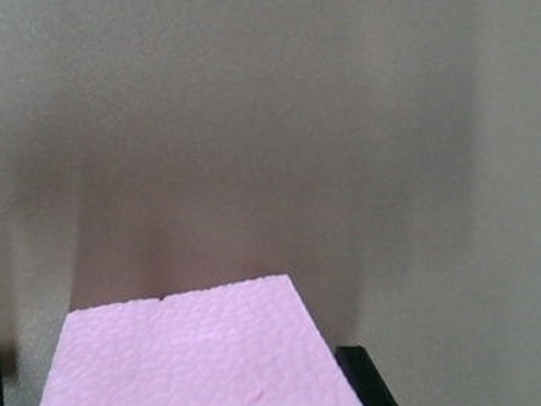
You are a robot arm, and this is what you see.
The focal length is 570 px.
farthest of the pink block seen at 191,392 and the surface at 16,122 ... The surface at 16,122
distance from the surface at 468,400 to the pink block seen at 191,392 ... 105mm
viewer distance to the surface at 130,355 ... 128mm
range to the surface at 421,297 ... 172mm
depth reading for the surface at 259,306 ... 145mm
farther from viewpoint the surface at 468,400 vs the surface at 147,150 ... The surface at 468,400
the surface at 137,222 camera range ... 149mm
